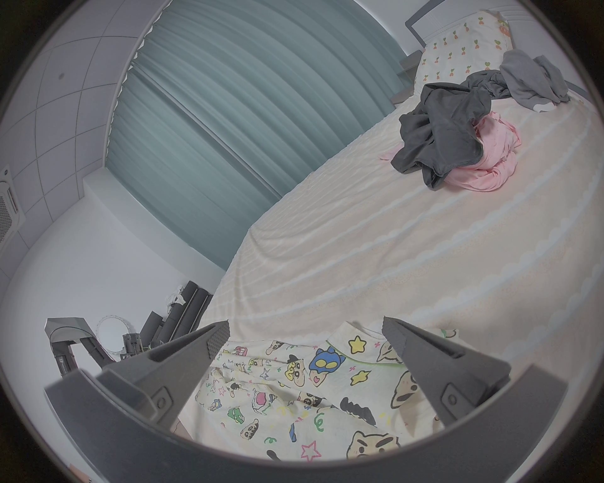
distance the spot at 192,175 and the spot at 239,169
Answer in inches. 23.8 in.
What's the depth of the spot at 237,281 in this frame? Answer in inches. 28.5 in.
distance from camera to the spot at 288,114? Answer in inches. 43.8 in.
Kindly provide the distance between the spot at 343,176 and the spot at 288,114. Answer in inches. 37.5 in.
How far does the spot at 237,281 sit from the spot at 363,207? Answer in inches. 24.7 in.
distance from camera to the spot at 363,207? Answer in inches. 15.4 in.
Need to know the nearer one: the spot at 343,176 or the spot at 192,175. The spot at 343,176.
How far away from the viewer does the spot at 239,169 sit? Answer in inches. 57.1 in.
